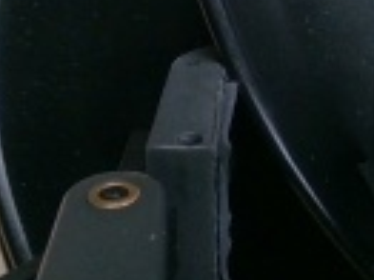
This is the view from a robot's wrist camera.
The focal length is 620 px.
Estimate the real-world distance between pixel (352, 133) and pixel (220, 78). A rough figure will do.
0.03 metres.
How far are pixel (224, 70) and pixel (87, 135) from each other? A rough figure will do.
0.04 metres.
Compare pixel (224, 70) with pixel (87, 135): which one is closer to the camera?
Pixel (224, 70).
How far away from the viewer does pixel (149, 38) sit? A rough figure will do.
0.14 metres.
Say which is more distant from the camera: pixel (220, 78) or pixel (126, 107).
Pixel (126, 107).
